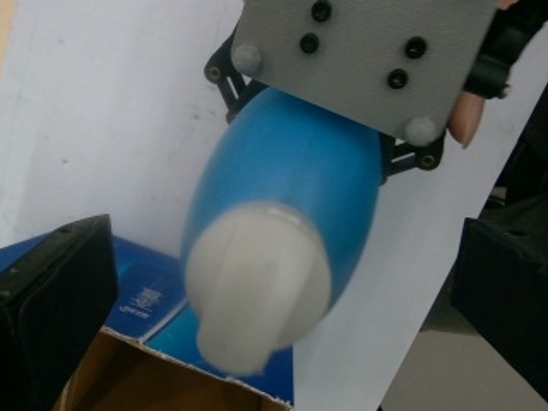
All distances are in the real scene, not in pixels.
distance the spot at (494, 285) to the spot at (497, 375) = 49.2 in
depth of the spot at (497, 375) = 43.0 in
the spot at (166, 151) camera depth = 14.7 in
the spot at (494, 285) depth from viewpoint = 3.3 in
distance the spot at (166, 151) to the spot at (297, 45) = 11.6 in
the spot at (77, 273) observed depth = 3.0 in
measured depth of the spot at (307, 302) = 3.9 in
distance camera to the spot at (297, 45) = 4.0 in
